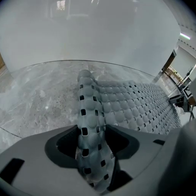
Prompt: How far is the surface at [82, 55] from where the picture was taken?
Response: approximately 245 mm

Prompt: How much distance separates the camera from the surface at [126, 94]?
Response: approximately 175 mm

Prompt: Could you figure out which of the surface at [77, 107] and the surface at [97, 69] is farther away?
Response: the surface at [97, 69]

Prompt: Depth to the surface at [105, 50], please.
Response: approximately 243 mm

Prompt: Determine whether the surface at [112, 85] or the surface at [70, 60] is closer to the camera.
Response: the surface at [112, 85]

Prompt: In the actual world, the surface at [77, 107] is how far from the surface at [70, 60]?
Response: approximately 264 mm

